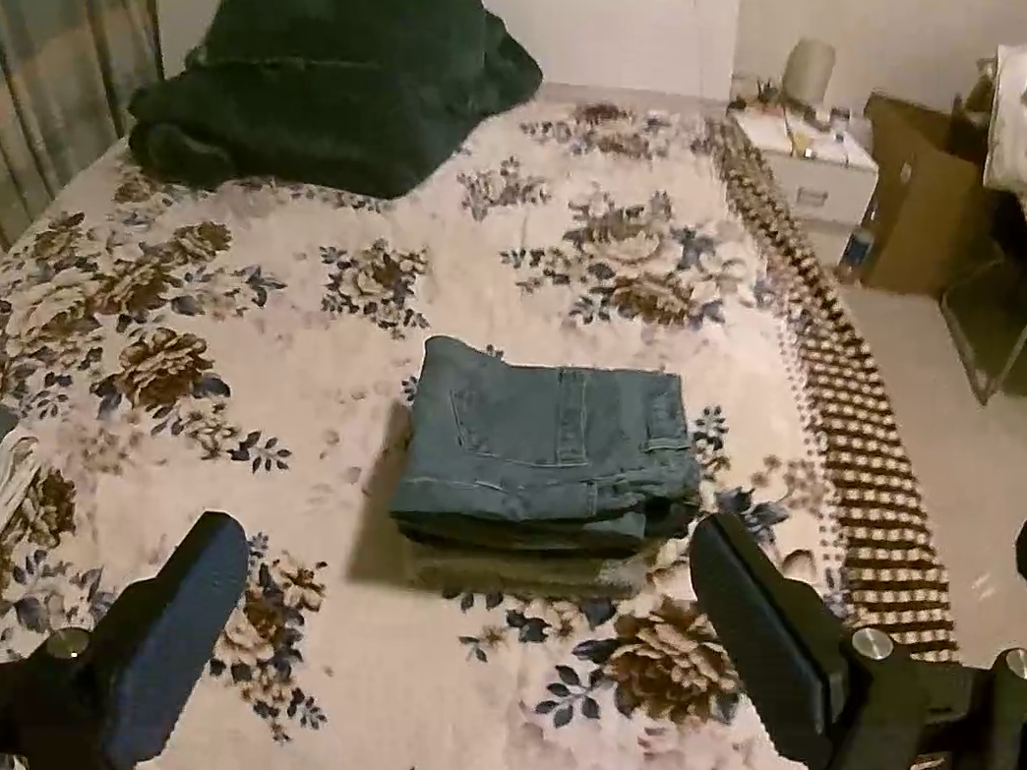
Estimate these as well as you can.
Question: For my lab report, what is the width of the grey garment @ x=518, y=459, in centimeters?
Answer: Close to 26.9 centimeters.

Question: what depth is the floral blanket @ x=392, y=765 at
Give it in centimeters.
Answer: Maybe 47.4 centimeters.

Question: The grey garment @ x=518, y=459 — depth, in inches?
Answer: I'd say 21.9 inches.

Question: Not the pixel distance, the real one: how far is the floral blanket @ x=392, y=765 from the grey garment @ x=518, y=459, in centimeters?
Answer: About 33.4 centimeters apart.

